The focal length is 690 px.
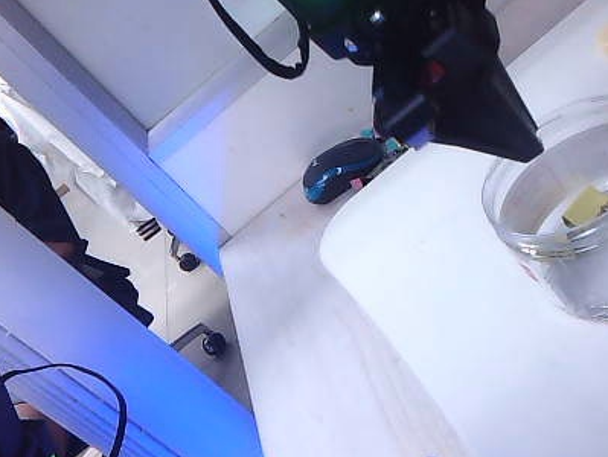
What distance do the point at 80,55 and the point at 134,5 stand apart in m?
0.079

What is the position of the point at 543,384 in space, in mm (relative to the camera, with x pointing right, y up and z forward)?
(121, -79, 351)

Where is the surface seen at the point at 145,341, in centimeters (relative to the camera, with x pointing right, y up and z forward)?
(-20.4, -14.6, 90.6)

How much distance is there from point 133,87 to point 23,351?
0.315m

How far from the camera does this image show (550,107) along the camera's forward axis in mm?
500

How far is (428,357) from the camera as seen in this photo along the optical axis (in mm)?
417

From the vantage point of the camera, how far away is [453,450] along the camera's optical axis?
429 millimetres

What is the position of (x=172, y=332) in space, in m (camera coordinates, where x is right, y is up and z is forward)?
(-0.435, -0.347, 2.333)

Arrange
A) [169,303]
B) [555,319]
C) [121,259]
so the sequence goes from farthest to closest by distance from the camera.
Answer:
[121,259]
[169,303]
[555,319]

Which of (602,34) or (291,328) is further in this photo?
(291,328)

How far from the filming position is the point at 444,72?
264 millimetres

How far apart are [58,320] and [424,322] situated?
526mm

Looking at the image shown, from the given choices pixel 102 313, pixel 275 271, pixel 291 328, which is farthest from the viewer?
pixel 102 313

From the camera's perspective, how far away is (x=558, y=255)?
34.9 cm

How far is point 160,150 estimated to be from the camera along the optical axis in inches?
30.13

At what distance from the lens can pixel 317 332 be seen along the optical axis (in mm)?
599

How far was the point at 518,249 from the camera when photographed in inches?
14.19

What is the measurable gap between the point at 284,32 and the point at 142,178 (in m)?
0.227

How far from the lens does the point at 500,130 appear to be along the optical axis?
0.302 metres

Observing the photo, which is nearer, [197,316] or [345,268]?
[345,268]

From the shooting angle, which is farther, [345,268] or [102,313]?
[102,313]

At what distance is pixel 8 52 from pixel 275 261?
33.8 centimetres

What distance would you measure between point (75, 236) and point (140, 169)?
1.030 m
